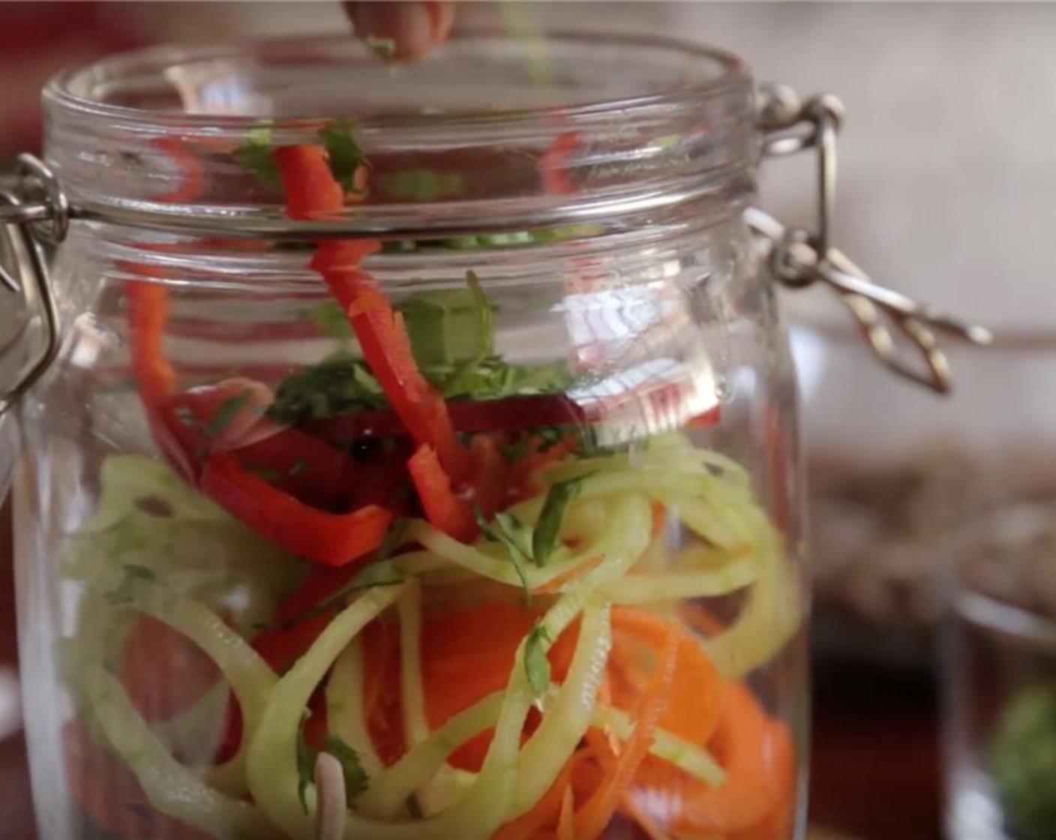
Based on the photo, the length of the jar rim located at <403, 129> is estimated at 9.1 cm.
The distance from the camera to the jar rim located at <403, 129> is 28.6 cm.
